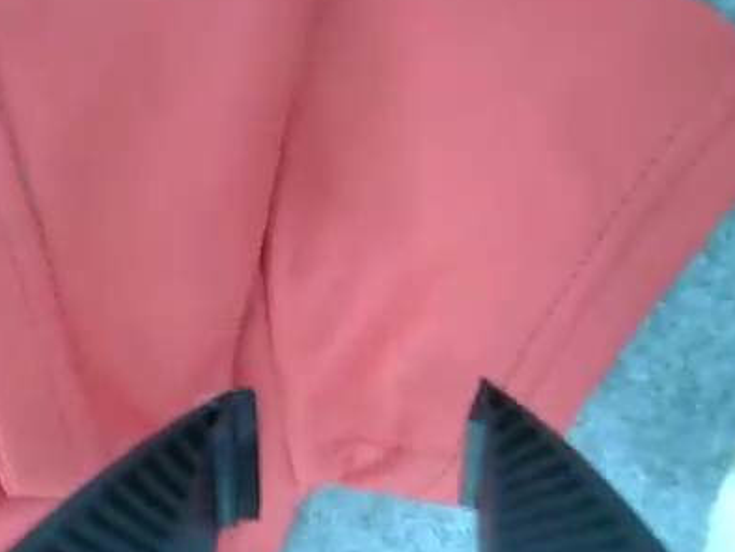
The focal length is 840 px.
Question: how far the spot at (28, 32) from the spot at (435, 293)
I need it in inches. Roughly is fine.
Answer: 4 inches

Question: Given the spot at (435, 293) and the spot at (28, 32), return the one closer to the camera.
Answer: the spot at (28, 32)

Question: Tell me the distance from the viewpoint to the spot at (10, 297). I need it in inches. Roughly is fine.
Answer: 6 inches

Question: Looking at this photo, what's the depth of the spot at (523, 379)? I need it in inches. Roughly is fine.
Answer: 7 inches

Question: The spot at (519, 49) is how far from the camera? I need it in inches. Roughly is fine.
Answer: 6 inches

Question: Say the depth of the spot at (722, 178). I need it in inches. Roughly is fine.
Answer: 6 inches

